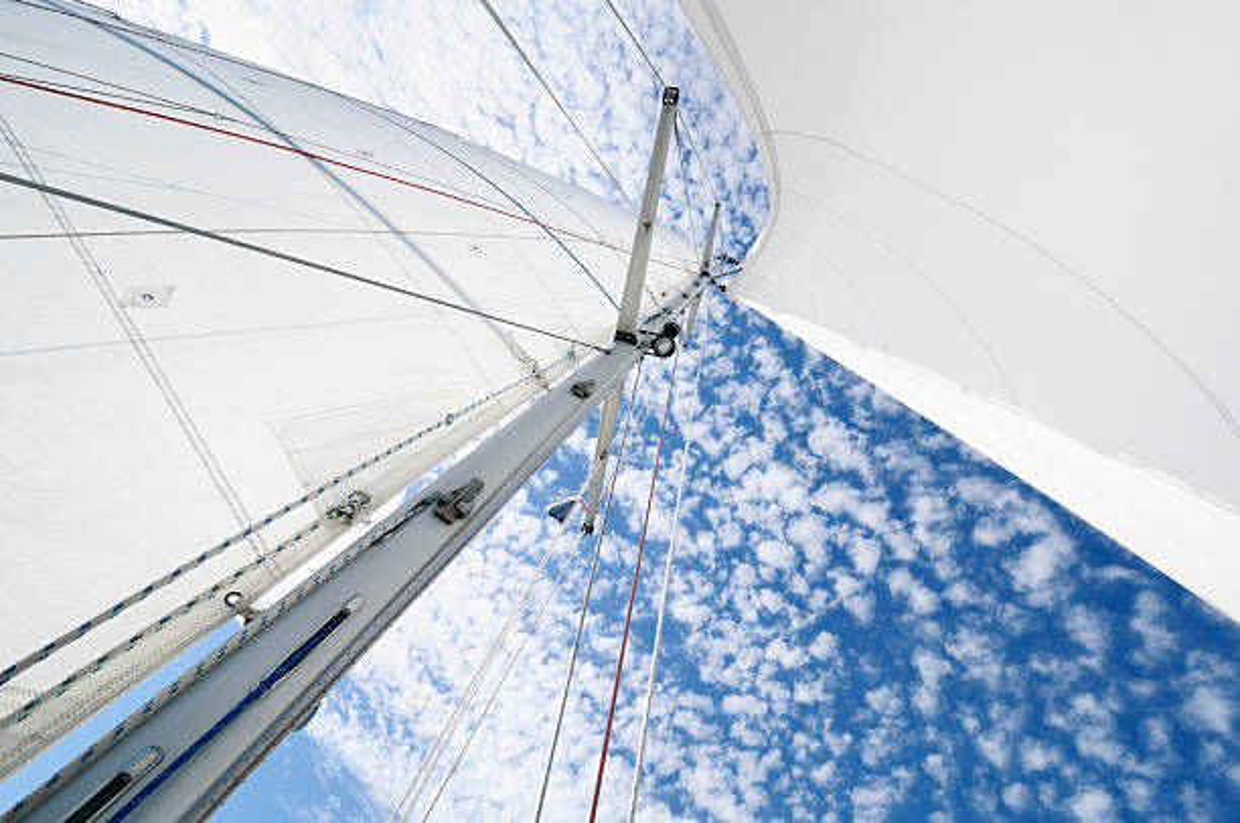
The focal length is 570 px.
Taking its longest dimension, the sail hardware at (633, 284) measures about 2.0 metres.
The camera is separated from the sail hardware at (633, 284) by 2.5 metres.
